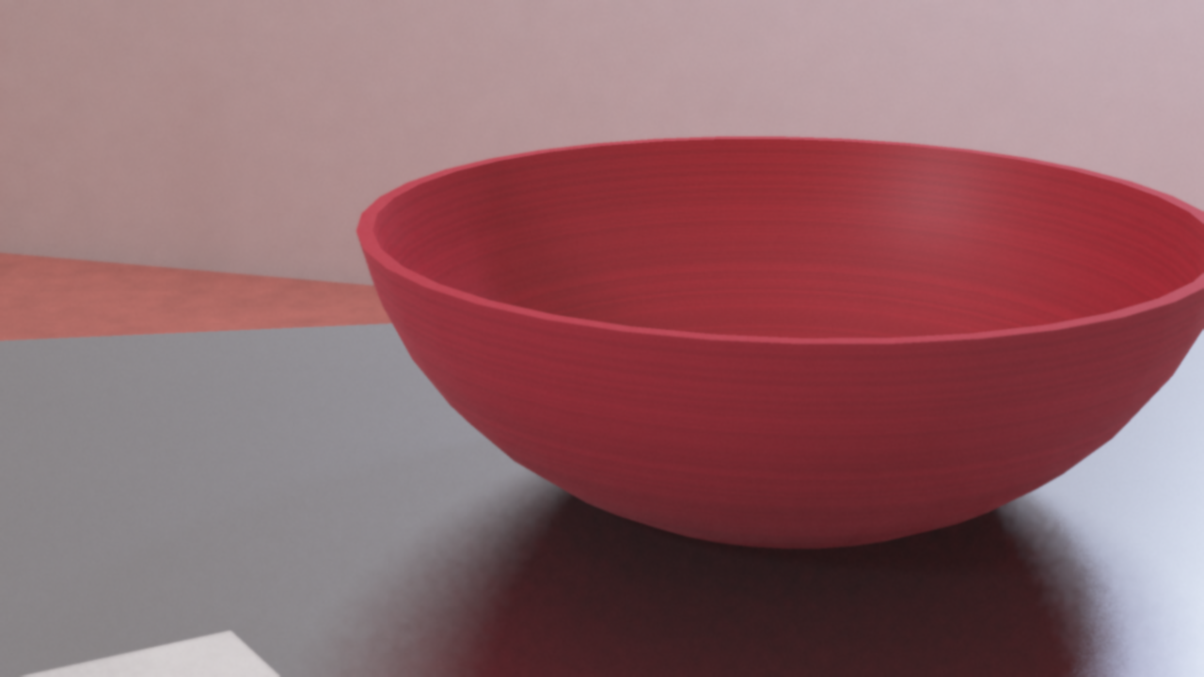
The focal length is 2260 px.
Query: What distance is the bowl located at column 794, row 274 from the camera at?
Result: Approximately 49.2 centimetres
Query: the depth at the spot at pixel column 493, row 175?
Result: Approximately 47.2 centimetres
Query: In the actual world, the spot at pixel column 400, row 195 is how far from the bowl located at column 794, row 274?
Result: Approximately 9.6 centimetres
Query: In three-dimensional space, how far apart are the spot at pixel column 940, row 606 and the spot at pixel column 1104, row 216?
Result: Approximately 11.5 centimetres
Query: What depth would a depth sensor at the camera report for the spot at pixel column 664, row 282?
Result: Approximately 48.8 centimetres
Query: camera to the spot at pixel column 908, row 312 distance pls
Result: Approximately 48.2 centimetres
